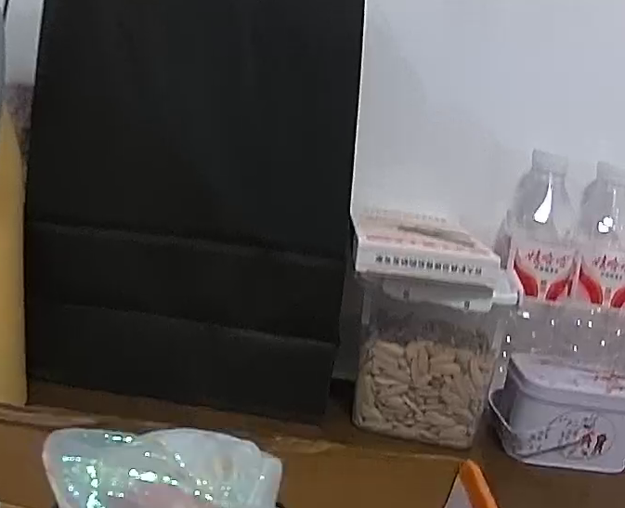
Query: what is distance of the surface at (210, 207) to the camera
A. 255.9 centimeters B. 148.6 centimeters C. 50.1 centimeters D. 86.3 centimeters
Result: C
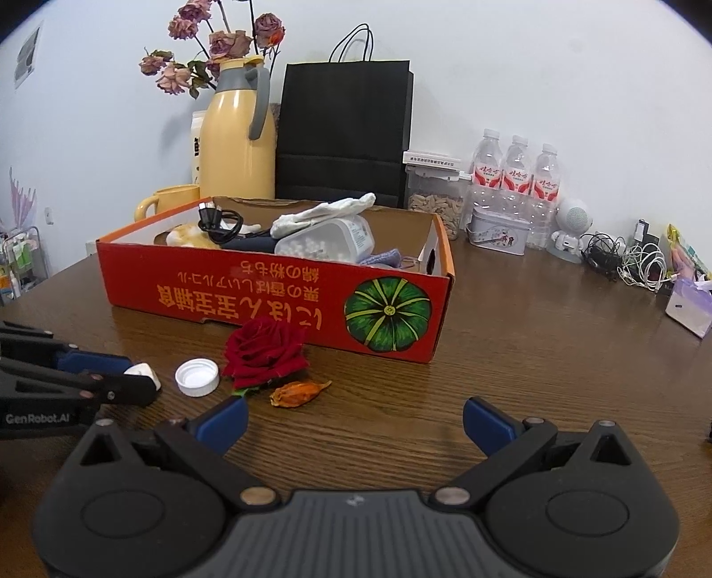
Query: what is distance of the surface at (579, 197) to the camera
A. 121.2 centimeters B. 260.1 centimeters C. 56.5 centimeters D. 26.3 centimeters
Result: C
